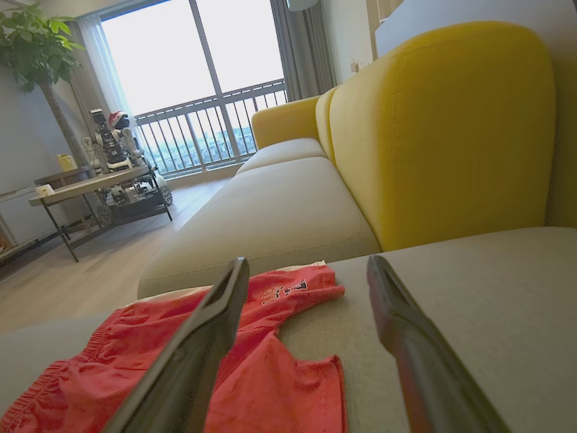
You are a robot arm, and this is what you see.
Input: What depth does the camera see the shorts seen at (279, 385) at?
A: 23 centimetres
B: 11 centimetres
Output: A
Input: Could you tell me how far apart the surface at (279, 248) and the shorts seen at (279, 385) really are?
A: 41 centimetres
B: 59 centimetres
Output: A
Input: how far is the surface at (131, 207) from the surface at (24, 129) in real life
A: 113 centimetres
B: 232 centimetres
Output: A
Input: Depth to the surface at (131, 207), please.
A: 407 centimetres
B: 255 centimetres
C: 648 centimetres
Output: B
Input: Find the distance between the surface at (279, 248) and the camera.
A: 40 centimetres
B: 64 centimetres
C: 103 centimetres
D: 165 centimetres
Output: B
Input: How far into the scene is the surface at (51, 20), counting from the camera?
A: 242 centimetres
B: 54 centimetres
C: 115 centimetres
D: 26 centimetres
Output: A
